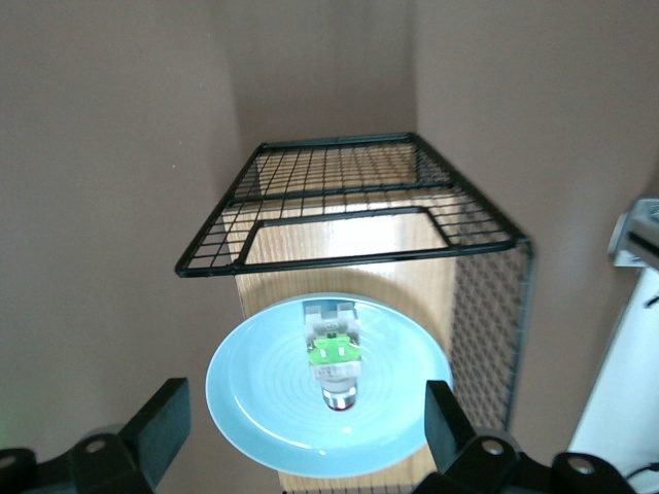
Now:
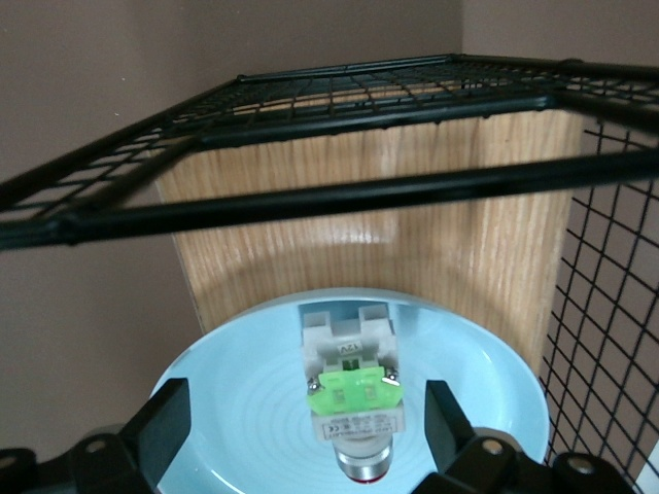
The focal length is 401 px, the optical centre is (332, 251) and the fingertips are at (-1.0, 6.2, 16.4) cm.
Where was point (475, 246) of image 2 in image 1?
[406, 270]
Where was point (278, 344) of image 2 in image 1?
[290, 325]
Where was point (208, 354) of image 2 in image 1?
[247, 331]
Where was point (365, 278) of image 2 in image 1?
[341, 287]
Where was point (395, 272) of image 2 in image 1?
[359, 284]
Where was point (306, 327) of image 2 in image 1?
[307, 314]
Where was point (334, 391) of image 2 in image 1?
[322, 350]
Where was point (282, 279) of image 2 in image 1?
[293, 286]
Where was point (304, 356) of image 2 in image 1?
[305, 330]
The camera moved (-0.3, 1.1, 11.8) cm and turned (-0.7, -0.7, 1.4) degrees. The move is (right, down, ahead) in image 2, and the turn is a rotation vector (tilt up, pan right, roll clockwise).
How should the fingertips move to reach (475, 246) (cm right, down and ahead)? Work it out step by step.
In image 1: (406, 270)
Lens distortion: small
Without the rotation = (406, 270) rotated by (0.7, 0.7, -1.4) degrees = (411, 263)
Parallax in x = 411 - 475 = -64 px
Pixels from centre = 411 - 332 = 79 px
Depth = (focal length * move right - pixels from centre * move ahead) / parallax = (401 * (-0.3) - 79 * 11.8) / (-64) = (-120.3 - 932.2) / (-64) = -1052.5 / (-64) = 16.4 cm
Right of the camera = (x - centre x) * depth / focal length = (475 - 332) * 16.4 / 401 = 5.8 cm
Down from the camera = (y - centre y) * depth / focal length = (246 - 251) * 16.4 / 401 = -0.2 cm
Offset = (right, down, depth) - fingertips = (5.8, -0.2, 16.4) - (-1.0, 6.2, 16.4) = (6.8, -6.4, 0.0) cm
Between the fingers? no
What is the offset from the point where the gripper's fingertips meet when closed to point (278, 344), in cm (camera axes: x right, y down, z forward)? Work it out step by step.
In image 1: (290, 325)
Lens distortion: small
Without the rotation = (290, 325) rotated by (0.7, 0.7, -1.4) degrees = (297, 321)
Parallax in y = 321 - 344 = -23 px
Pixels from centre = 321 - 251 = 70 px
Depth = (focal length * move down - pixels from centre * move ahead) / parallax = (401 * 1.1 - 70 * 11.8) / (-23) = (441.1 - 826) / (-23) = -384.9 / (-23) = 16.7 cm
Right of the camera = (x - centre x) * depth / focal length = (278 - 332) * 16.7 / 401 = -2.2 cm
Down from the camera = (y - centre y) * depth / focal length = (344 - 251) * 16.7 / 401 = 3.9 cm
Offset = (right, down, depth) - fingertips = (-2.2, 3.9, 16.7) - (-1.0, 6.2, 16.4) = (-1.2, -2.3, 0.3) cm
Between the fingers? no
